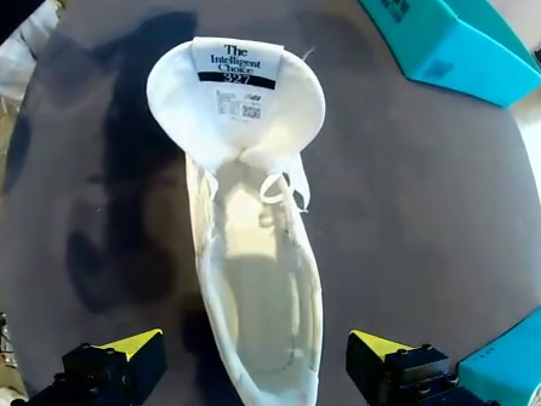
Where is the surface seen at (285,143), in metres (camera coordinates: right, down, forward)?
(0.008, -0.032, 0.135)

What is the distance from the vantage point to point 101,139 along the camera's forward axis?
25.9cm

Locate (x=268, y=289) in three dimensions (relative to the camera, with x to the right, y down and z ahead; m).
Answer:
(-0.001, 0.078, 0.224)

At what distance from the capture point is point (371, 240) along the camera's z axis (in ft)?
0.83

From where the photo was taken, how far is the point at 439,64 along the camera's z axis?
264 millimetres

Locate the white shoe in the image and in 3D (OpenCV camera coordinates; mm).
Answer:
[257, 247], at (-11, 40, 228)

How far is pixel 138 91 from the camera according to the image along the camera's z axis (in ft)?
0.91

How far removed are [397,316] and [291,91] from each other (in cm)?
25.2

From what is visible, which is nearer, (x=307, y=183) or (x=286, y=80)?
(x=286, y=80)

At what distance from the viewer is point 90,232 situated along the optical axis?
0.765ft

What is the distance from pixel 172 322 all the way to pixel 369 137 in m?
0.30

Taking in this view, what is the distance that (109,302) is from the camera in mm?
218

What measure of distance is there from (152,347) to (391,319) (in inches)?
9.65

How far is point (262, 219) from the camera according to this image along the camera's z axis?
23.0cm

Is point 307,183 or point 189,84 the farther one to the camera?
point 307,183

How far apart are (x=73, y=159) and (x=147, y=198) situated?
0.13 meters

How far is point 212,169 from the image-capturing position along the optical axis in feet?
0.51

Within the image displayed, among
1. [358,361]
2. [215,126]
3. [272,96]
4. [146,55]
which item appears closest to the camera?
[358,361]
